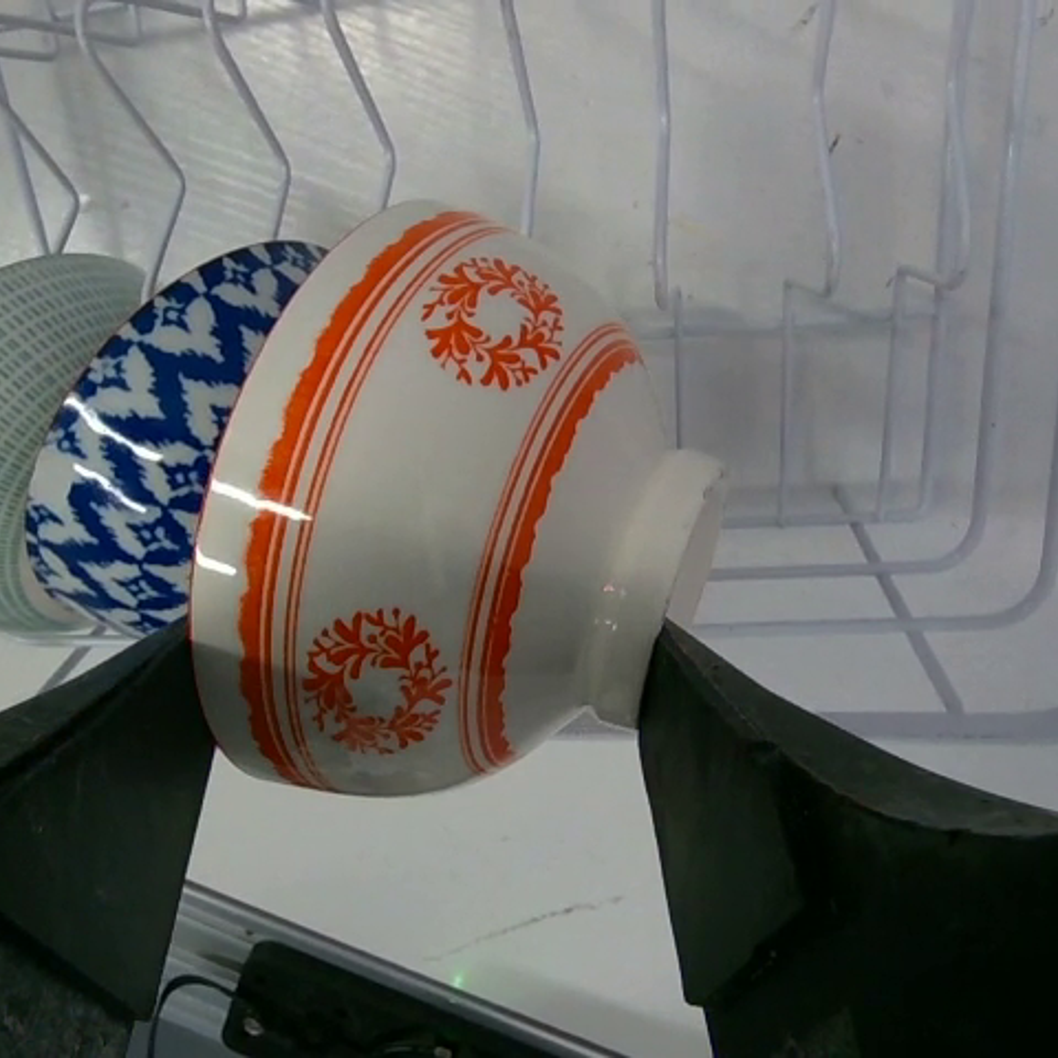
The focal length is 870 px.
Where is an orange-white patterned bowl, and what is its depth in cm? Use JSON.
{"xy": [452, 534], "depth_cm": 11.7}
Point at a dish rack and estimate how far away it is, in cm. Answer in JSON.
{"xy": [849, 210], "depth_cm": 25.6}
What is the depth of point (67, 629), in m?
0.239
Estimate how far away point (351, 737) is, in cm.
12.7
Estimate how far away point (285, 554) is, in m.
0.116
